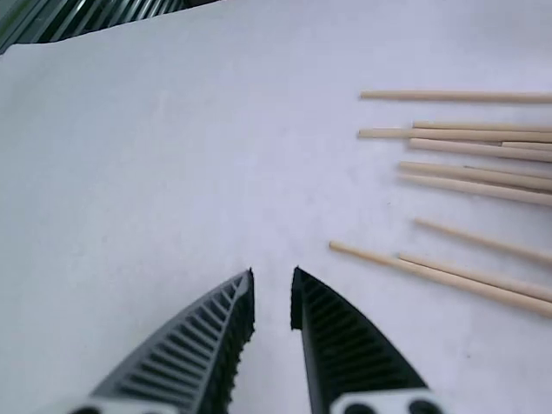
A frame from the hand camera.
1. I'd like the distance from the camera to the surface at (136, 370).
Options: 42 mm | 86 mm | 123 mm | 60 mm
86 mm
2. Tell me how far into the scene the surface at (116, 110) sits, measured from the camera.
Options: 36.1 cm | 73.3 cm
36.1 cm
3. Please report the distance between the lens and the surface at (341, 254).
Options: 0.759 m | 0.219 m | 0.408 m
0.219 m
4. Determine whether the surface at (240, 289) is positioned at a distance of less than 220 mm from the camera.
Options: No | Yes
Yes
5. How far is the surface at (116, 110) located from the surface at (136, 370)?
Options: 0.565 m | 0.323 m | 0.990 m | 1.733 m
0.323 m
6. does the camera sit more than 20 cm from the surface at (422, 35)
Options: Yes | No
Yes
